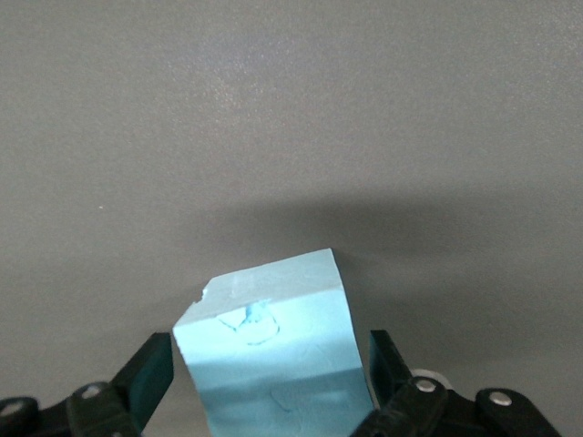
* **the spot at <69, 158> z-depth:** 0.167 meters.
* **the spot at <51, 59> to the blue block near <273, 364> straight line:** 0.166 meters.
* **the spot at <422, 100> to the spot at <442, 177> straight line:** 0.036 meters.
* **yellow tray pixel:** Yellow tray not visible.
